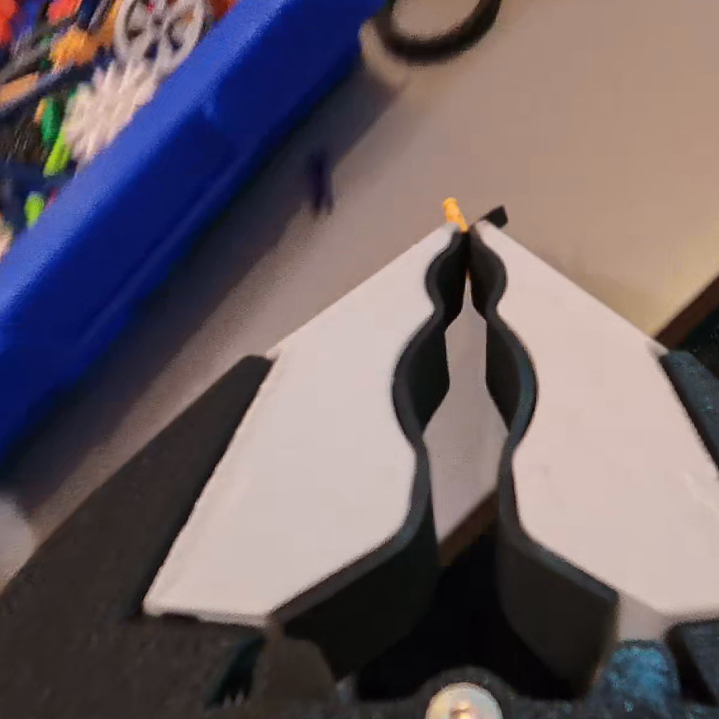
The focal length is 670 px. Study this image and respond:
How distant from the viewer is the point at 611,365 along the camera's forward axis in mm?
89

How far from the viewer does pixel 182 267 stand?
0.229 metres

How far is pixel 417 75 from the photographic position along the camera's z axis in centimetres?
21.2

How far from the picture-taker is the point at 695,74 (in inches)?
6.81

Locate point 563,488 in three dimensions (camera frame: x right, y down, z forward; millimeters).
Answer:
(24, 14, 74)

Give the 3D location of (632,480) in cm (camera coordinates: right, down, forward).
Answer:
(3.2, 1.4, 7.3)

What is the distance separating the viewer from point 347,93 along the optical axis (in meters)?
0.222

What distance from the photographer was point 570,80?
18.9 cm

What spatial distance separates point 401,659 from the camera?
201 millimetres

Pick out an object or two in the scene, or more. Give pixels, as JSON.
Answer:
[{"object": "black tyre ring", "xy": [436, 2]}]

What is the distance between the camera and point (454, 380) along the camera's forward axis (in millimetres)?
180
